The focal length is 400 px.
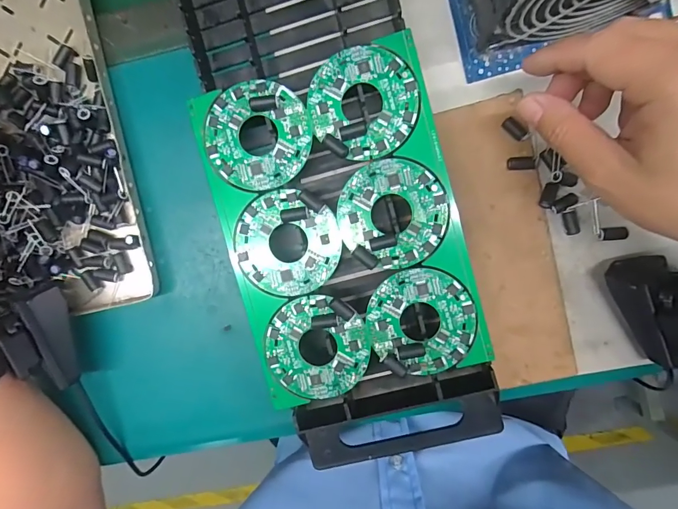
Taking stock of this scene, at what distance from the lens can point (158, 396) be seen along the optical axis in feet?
1.031

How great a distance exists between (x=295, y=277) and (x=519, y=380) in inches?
7.03

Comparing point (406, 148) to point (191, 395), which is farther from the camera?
point (191, 395)

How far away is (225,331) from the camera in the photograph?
30.3 cm

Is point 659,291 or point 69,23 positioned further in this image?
point 69,23

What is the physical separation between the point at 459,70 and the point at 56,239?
1.043ft

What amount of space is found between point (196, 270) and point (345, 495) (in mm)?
217

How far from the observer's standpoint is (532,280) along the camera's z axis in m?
0.280

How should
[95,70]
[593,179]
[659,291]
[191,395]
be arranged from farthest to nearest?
[191,395] → [95,70] → [659,291] → [593,179]

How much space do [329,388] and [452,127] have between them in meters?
0.199

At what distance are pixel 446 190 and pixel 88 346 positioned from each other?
0.286 meters

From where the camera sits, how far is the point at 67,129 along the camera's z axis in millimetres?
283

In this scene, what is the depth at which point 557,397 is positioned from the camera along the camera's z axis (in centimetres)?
49.0

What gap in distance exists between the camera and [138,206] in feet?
0.956

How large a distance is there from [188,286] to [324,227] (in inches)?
4.89

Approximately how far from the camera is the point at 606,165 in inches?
7.78

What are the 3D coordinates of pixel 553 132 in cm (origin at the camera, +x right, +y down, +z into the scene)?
(11.7, -6.7, 21.6)

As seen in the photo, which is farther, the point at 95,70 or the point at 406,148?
the point at 95,70

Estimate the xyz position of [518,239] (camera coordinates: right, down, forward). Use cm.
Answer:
(12.7, -1.0, 27.9)

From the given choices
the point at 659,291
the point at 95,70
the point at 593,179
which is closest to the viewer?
the point at 593,179

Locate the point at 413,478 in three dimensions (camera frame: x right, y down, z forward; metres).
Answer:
(0.062, 0.187, 0.330)

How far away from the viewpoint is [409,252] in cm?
25.3

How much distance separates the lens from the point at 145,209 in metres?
0.302
